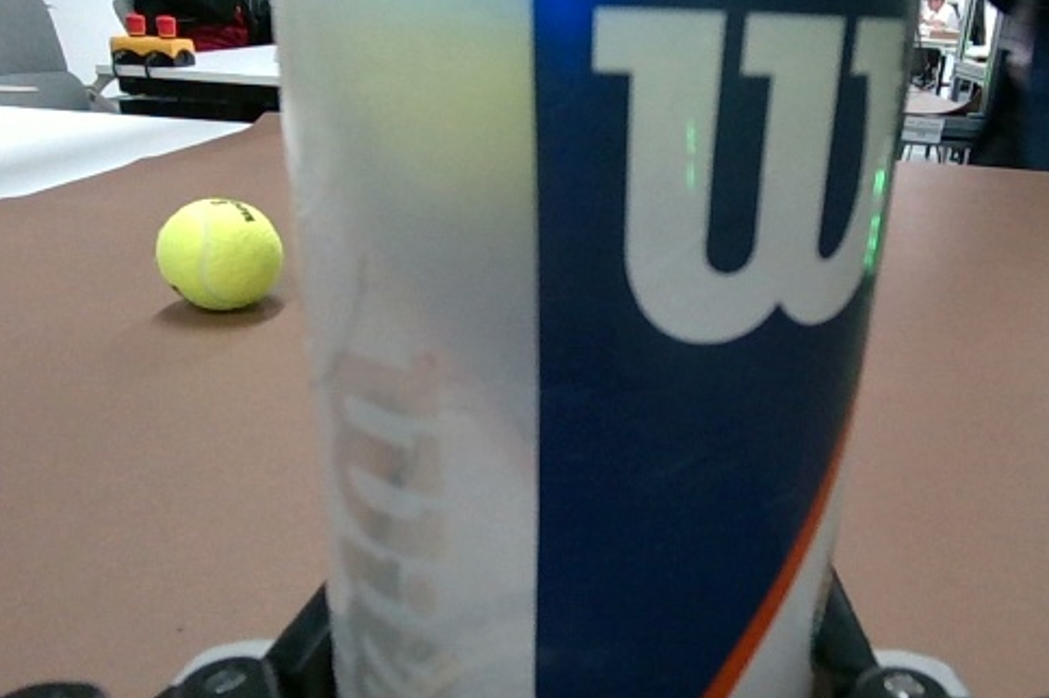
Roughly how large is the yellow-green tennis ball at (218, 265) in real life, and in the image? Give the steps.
True size ≈ 6.3 cm
Endpoints: (218, 200), (218, 308)
Apparent size = 308 - 200 = 108 px
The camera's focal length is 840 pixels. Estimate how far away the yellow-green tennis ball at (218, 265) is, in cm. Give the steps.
Depth = focal length · true size / apparent size = 840 · 6.3 / 108 = 49.0 cm
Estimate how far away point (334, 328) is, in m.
0.084
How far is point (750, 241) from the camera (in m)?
0.077
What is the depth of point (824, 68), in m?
0.074
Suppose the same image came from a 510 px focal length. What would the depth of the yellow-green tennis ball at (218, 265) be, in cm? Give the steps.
Depth = focal length · true size / apparent size = 510 · 6.3 / 108 = 29.8 cm
